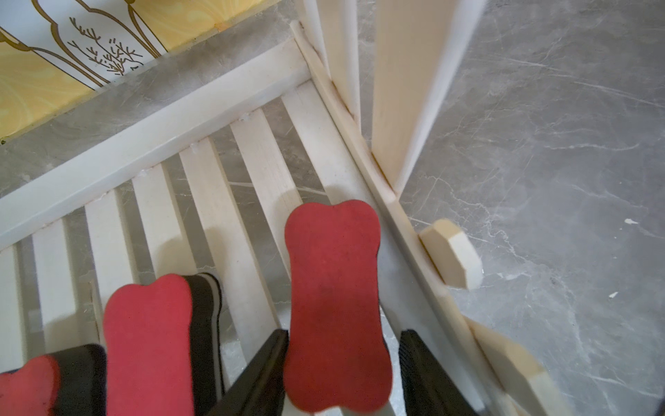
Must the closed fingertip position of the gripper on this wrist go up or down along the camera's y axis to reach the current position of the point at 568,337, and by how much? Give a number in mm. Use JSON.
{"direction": "down", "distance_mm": 54}

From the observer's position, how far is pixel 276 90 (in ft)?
0.429

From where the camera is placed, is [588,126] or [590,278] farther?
[588,126]

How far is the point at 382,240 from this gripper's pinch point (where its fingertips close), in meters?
0.044

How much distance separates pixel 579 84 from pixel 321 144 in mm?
315

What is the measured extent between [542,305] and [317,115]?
0.250 m

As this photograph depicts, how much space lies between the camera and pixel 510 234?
9.00 inches

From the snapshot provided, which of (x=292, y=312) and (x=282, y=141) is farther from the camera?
(x=282, y=141)

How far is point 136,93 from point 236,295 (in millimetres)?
356

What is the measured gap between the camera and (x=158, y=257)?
12.1 centimetres

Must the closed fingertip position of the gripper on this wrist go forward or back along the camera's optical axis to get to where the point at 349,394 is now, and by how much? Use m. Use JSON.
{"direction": "back", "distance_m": 0.017}

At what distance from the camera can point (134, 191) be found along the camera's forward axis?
0.133 meters

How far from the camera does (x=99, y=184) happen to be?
0.423ft

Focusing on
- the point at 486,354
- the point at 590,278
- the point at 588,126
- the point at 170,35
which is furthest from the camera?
the point at 170,35

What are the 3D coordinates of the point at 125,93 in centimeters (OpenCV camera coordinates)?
(-29.2, -14.7, 31.8)

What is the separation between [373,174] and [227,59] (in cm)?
32.4

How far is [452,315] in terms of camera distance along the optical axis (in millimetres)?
85

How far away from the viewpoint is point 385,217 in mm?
106

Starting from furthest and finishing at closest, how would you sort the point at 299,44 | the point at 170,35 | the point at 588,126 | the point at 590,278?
the point at 170,35 → the point at 588,126 → the point at 590,278 → the point at 299,44

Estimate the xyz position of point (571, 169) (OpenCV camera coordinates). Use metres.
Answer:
(0.234, -0.038, 0.235)

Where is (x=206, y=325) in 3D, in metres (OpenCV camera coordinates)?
(-0.056, 0.045, 0.097)

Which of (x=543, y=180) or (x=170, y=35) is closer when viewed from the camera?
(x=543, y=180)

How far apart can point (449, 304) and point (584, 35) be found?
0.370 metres

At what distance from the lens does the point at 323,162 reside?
0.399 feet

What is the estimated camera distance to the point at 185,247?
121mm

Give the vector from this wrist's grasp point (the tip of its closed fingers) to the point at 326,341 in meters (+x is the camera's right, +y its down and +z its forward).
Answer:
(-0.005, -0.007, -0.012)

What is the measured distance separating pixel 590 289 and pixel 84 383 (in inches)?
13.95
